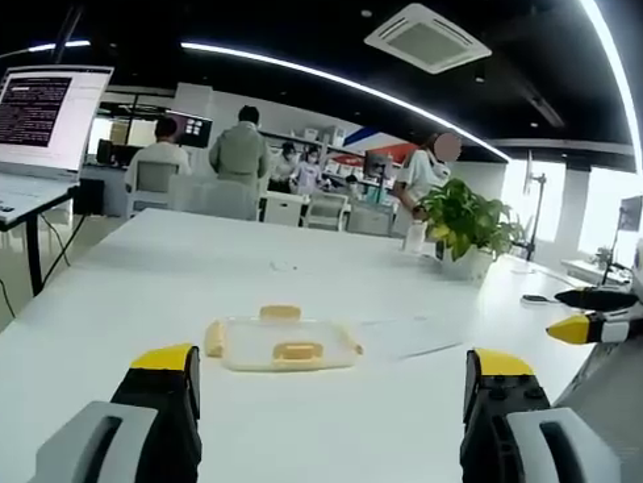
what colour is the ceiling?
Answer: the ceiling is black.
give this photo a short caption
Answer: robot grippers at an office table
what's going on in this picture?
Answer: robot grippers are poised over a white table with a clear lid-like object and a potted plant on it, while several people are around the office behind.
Which is nearest the camera out of point <228, 119> and point <417, 23>?
Answer: Point <417, 23>.
Point <308, 313> — depth (cm)? A rough figure will do.
Answer: Around 47 centimeters.
Work out how far the big white desk at pixel <116, 291> is from point <224, 152>. Give it in cm. A rough figure will do.
Answer: Around 235 centimeters.
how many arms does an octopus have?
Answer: an octopus has eight arms.
How do the big white desk at pixel <116, 291> and the green plant at pixel <464, 219> compare, which is closer to the camera?
Answer: The big white desk.
